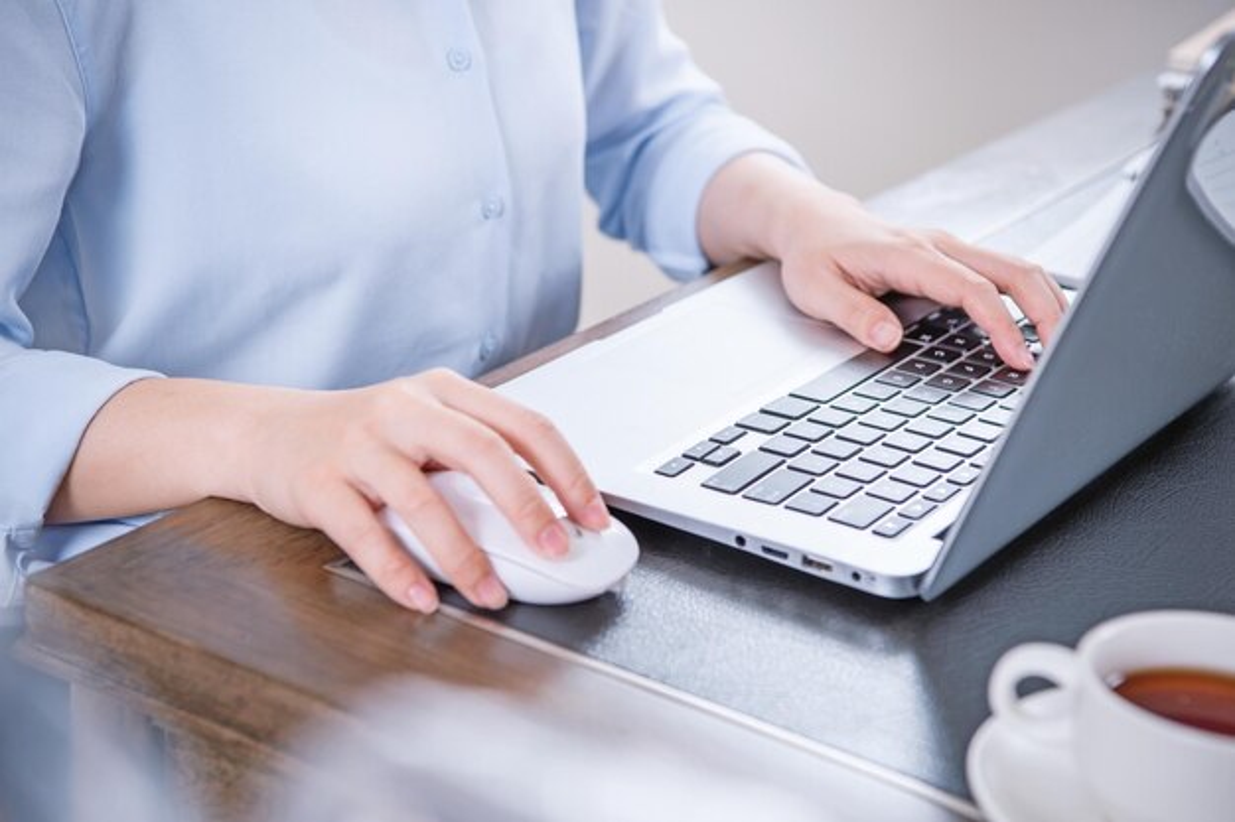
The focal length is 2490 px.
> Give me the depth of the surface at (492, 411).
~41.2 in
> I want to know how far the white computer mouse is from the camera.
~39.4 in
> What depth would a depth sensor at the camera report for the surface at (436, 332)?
~54.6 in
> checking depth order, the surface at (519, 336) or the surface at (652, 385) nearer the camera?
the surface at (652, 385)
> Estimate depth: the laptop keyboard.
~44.5 in
